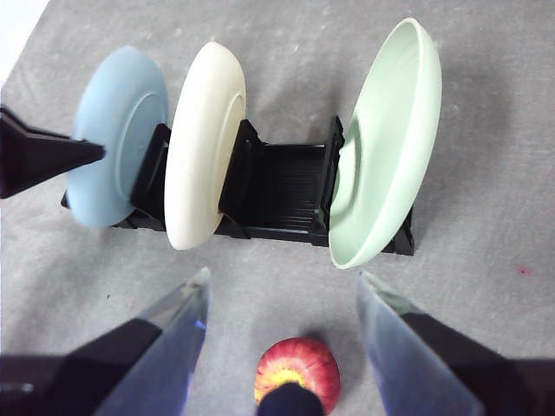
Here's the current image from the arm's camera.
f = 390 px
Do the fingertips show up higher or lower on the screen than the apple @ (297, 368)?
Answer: higher
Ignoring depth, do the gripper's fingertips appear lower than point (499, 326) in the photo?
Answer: no
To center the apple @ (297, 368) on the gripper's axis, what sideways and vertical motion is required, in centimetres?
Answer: right by 1.1, down by 16.2
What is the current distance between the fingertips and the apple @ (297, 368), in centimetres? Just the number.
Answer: 20.8
